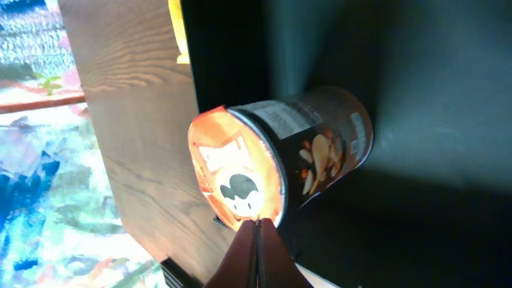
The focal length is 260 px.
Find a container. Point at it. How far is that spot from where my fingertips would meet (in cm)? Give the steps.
Where the fingertips would meet: at (253, 238), depth: about 9.5 cm
Container: at (274, 147), depth: about 11.5 cm
Forward = object depth - fingertip depth = 11.5 - 9.5 = 2.0 cm
Right of the fingertips: about 1.0 cm
Down from the fingertips: about -3.3 cm
Distance = sqrt(forward^2 + right^2 + down^2) = sqrt(2.0^2 + 1.0^2 + (-3.3)^2) = 4.0 cm
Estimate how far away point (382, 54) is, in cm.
16.1
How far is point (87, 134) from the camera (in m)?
0.970
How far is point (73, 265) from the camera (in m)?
1.008
